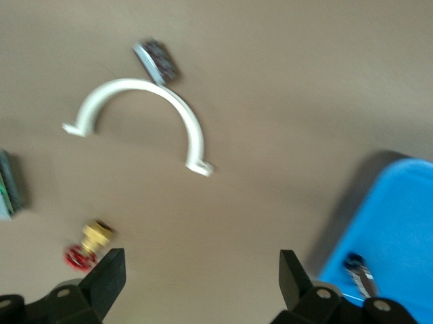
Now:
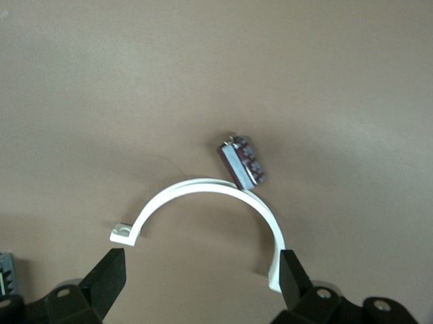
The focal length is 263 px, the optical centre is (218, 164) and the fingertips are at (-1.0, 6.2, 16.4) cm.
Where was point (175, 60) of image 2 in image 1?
out of view
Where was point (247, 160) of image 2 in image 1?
[157, 59]
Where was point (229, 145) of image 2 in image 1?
[140, 46]
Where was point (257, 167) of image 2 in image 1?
[167, 65]
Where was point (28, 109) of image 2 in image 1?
out of view
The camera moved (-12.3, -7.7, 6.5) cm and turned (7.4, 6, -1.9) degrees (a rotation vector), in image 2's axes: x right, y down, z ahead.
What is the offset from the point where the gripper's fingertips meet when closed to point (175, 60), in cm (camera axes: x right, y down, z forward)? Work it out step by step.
Match in image 1: out of view, so can't triangulate
Depth ≈ 24.7 cm
Right of the camera = (x - centre x) * depth / focal length = (175 - 218) * 24.7 / 263 = -4.0 cm
Down from the camera = (y - centre y) * depth / focal length = (60 - 164) * 24.7 / 263 = -9.8 cm
Offset = (right, down, depth) - fingertips = (-4.0, -9.8, 24.7) - (-1.0, 6.2, 16.4) = (-3.0, -16.0, 8.3) cm
Between the fingers? no
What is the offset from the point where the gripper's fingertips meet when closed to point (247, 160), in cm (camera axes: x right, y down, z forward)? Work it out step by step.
Match in image 1: (157, 59)
Lens distortion: small
Corrected for the turn = (157, 59) rotated by (-7.4, -6, 1.9) degrees = (133, 92)
Parallax in x = 133 - 247 = -114 px
Pixels from centre = 133 - 218 = -85 px
Depth = (focal length * move right - pixels from centre * move ahead) / parallax = (263 * (-12.3) - (-85) * 6.5) / (-114) = (-3234.9 - (-552.5)) / (-114) = -2682.4 / (-114) = 23.5 cm
Right of the camera = (x - centre x) * depth / focal length = (247 - 218) * 23.5 / 263 = 2.6 cm
Down from the camera = (y - centre y) * depth / focal length = (160 - 164) * 23.5 / 263 = -0.4 cm
Offset = (right, down, depth) - fingertips = (2.6, -0.4, 23.5) - (-1.0, 6.2, 16.4) = (3.6, -6.6, 7.1) cm
Between the fingers? no
